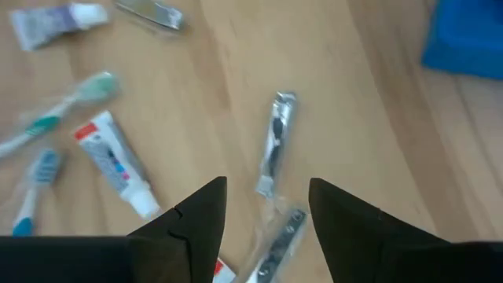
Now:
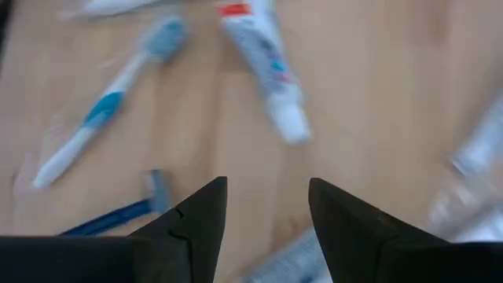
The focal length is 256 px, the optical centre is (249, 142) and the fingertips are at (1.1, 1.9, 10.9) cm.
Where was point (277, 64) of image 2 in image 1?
[119, 166]
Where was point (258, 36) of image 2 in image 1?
[104, 148]
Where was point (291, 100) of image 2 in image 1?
[133, 189]
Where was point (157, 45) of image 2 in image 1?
[42, 174]
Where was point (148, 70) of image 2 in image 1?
[42, 194]
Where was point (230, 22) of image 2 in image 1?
[84, 142]
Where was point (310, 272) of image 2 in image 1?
out of view
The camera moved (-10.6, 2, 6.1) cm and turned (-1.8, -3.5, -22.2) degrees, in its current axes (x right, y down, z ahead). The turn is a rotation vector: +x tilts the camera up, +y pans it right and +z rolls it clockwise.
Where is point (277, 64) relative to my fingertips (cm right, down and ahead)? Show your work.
Match in image 1: (119, 166)
Lens distortion: small
Without the rotation = (119, 166) rotated by (1.8, 3.5, 22.2) degrees = (140, 111)
Disparity in x = 140 − 277 = -137 px
Pixels from centre = 140 − 249 = -109 px
Depth = (focal length × move right − pixels from centre × move ahead) ÷ disparity = (256 × (-10.6) − (-109) × 6.1) ÷ (-137) = (-2713.6 − (-664.9)) ÷ (-137) = -2048.7 ÷ (-137) = 15.0 cm
Right of the camera = (x − centre x) × depth ÷ focal length = (277 − 249) × 15.0 ÷ 256 = 1.6 cm
Down from the camera = (y − centre y) × depth ÷ focal length = (64 − 142) × 15.0 ÷ 256 = -4.6 cm
From the fingertips = (right, down, depth) − fingertips = (1.6, -4.6, 15.0) − (1.1, 1.9, 10.9) = (0.5, -6.5, 4.1) cm
Between the fingers? no
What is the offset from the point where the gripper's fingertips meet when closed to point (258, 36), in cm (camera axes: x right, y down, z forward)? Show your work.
Match in image 1: (104, 148)
Lens distortion: small
Without the rotation = (104, 148) rotated by (1.8, 3.5, 22.2) degrees = (133, 89)
Disparity in x = 133 − 258 = -125 px
Pixels from centre = 133 − 249 = -116 px
Depth = (focal length × move right − pixels from centre × move ahead) ÷ disparity = (256 × (-10.6) − (-116) × 6.1) ÷ (-125) = (-2713.6 − (-707.6)) ÷ (-125) = -2006 ÷ (-125) = 16.0 cm
Right of the camera = (x − centre x) × depth ÷ focal length = (258 − 249) × 16.0 ÷ 256 = 0.6 cm
Down from the camera = (y − centre y) × depth ÷ focal length = (36 − 142) × 16.0 ÷ 256 = -6.6 cm
From the fingertips = (right, down, depth) − fingertips = (0.6, -6.6, 16.0) − (1.1, 1.9, 10.9) = (-0.5, -8.5, 5.1) cm
Between the fingers? no
